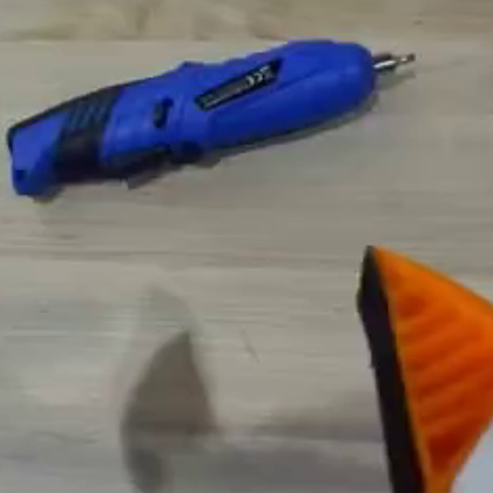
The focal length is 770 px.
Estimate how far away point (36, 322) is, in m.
0.43
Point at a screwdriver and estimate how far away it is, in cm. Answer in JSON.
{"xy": [187, 110], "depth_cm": 40.3}
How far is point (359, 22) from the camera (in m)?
0.45
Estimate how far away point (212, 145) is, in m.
0.41
